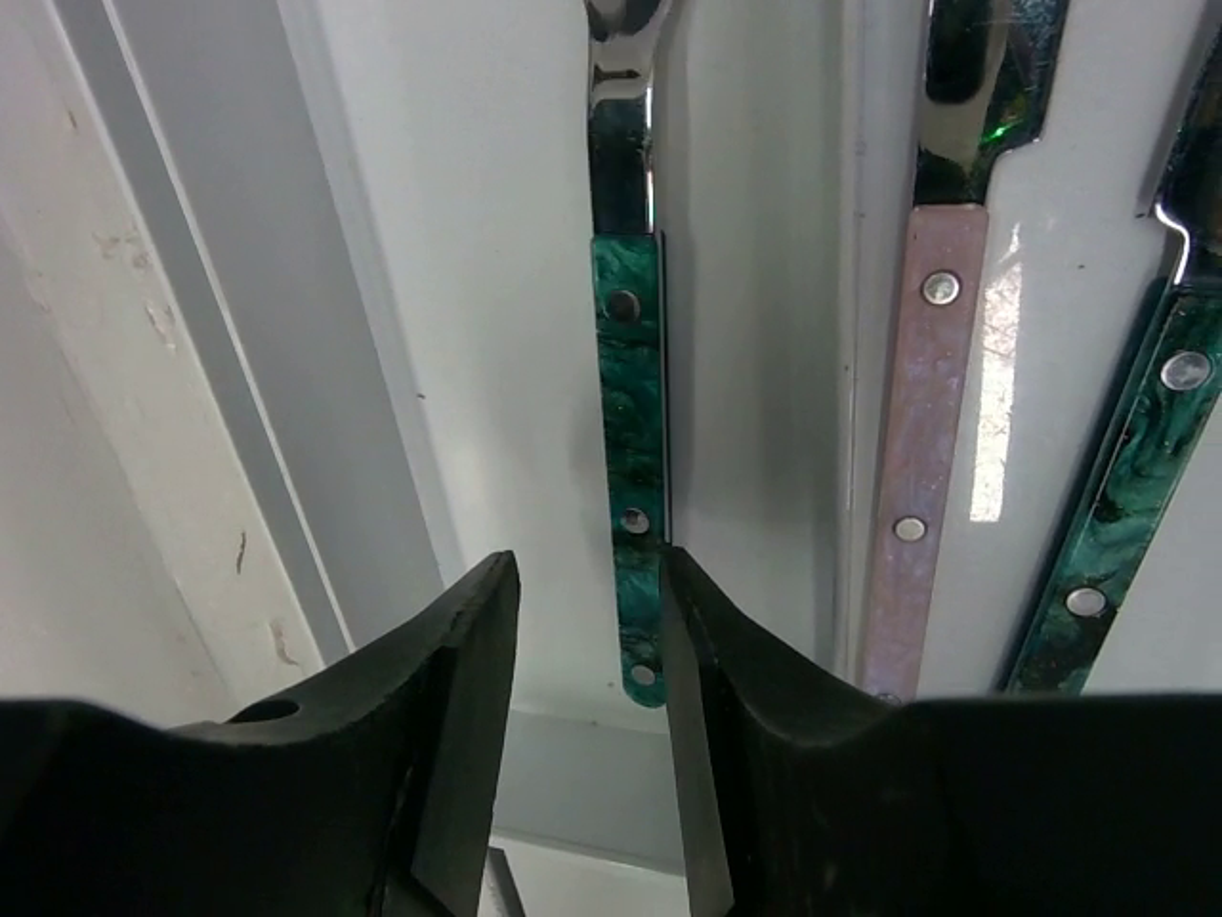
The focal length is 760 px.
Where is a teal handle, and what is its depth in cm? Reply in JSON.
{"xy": [631, 304], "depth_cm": 13.5}
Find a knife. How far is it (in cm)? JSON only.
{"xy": [990, 56], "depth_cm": 10.5}
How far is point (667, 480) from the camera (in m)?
0.154
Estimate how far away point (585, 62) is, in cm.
12.5
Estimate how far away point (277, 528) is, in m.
0.152
